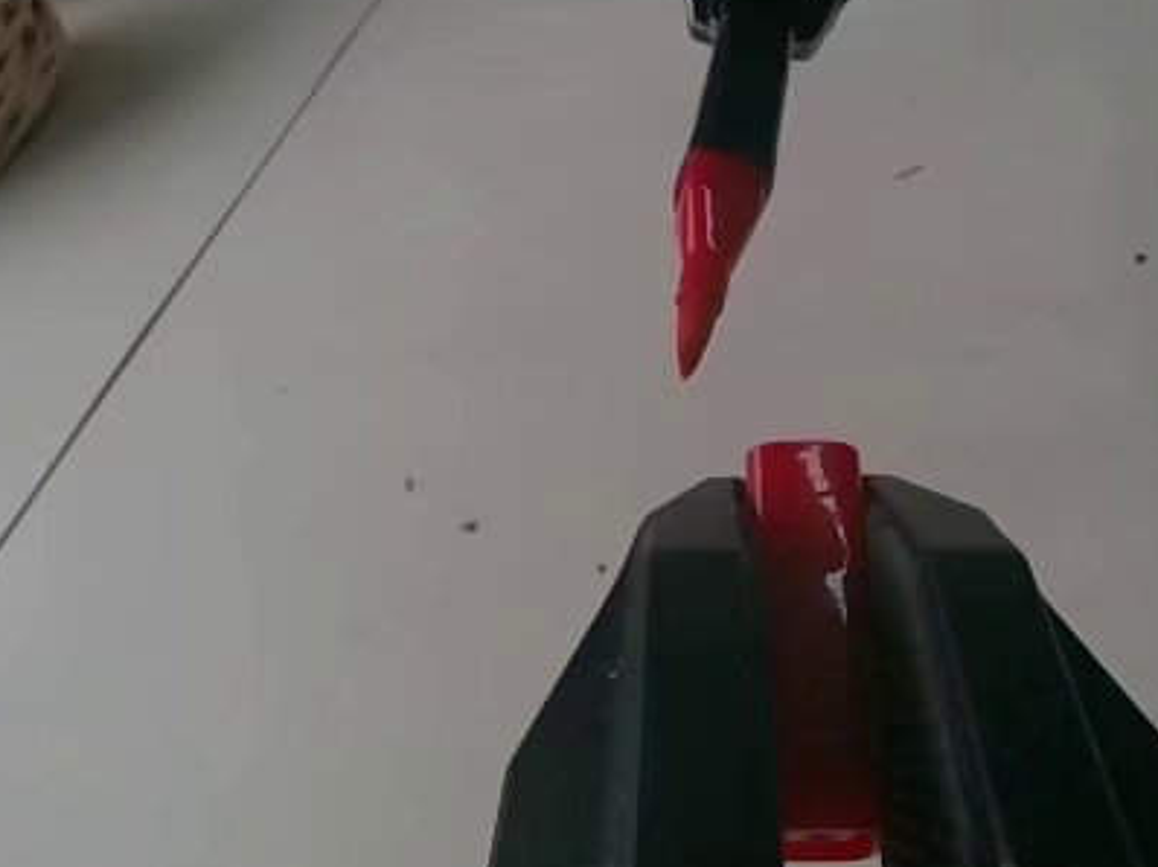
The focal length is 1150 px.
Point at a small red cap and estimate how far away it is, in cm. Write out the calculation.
Location: (807, 600)
Edge pixels: (801, 441), (842, 858)
Size in the image = sqrt((842 - 801)^2 + (858 - 441)^2) = 419 px
Actual size: about 3.3 cm
Distance from the camera = focal length * actual size / size in the image = 1150 * 3.3 / 419 = 9.1 cm
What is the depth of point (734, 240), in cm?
12.5
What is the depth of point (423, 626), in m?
0.186
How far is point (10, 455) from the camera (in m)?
0.270
